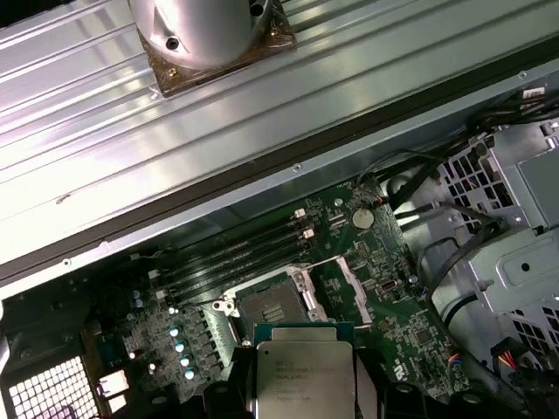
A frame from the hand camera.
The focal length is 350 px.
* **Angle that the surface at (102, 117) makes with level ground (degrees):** 0°
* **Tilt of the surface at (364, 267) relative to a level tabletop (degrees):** 2°
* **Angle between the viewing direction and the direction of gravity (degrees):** 9°
